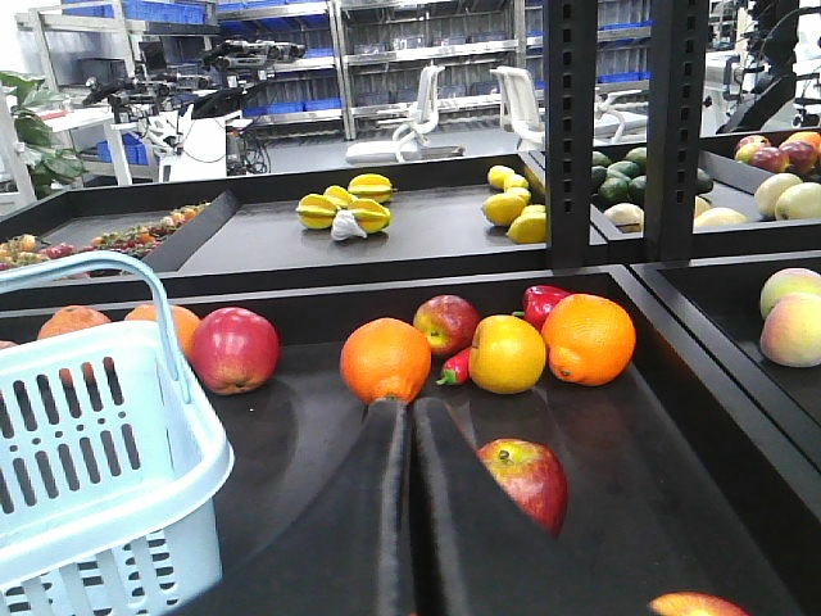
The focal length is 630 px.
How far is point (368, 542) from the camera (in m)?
0.072
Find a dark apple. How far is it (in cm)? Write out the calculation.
Location: (235, 349)
Endpoints: (228, 394), (243, 308)
Span in the image = sqrt((243 - 228)^2 + (394 - 308)^2) = 87 px
True span ≈ 9.4 cm
Distance = focal length * true span / span in the image = 630 * 9.4 / 87 = 68.1 cm
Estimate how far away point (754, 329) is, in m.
0.734
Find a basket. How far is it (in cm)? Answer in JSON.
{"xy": [118, 456], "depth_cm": 53.9}
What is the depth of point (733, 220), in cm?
92.5
